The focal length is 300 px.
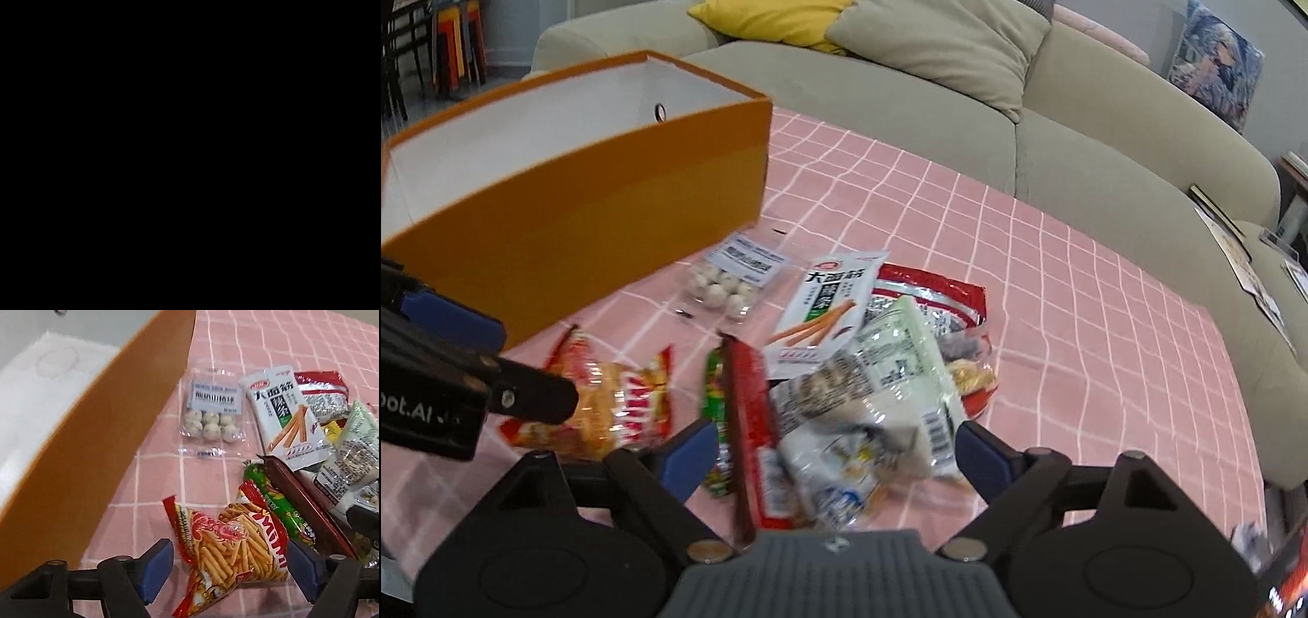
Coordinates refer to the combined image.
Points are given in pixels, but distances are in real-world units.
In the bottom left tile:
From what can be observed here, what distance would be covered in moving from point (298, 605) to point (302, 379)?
0.780 ft

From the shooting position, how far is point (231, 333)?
1.274 ft

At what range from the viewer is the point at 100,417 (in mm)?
168

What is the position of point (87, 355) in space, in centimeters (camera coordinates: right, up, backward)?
(-12.3, 12.7, -32.9)

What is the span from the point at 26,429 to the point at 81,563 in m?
0.15

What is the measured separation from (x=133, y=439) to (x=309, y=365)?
26.7 cm

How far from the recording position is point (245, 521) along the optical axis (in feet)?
0.63

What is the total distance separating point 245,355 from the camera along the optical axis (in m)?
0.36

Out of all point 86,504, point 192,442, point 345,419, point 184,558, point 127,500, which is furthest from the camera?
point 345,419

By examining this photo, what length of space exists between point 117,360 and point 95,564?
14.2 centimetres

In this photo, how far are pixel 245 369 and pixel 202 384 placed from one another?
0.08 m

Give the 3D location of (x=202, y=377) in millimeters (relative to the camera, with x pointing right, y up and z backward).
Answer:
(12, 97, -330)

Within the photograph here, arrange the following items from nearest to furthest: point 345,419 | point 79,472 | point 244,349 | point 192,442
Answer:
point 79,472 → point 192,442 → point 345,419 → point 244,349

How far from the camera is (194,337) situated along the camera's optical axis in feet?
1.22

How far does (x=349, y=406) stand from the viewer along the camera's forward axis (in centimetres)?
32.7

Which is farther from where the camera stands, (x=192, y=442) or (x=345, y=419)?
(x=345, y=419)

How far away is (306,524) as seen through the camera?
0.22 meters

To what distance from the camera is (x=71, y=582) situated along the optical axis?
0.09 meters

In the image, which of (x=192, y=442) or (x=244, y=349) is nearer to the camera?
(x=192, y=442)

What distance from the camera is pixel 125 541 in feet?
0.72

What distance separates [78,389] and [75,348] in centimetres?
7.4

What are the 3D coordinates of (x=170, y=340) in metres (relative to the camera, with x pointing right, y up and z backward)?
(-0.018, 0.102, -0.237)

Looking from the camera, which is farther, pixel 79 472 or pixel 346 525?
pixel 346 525
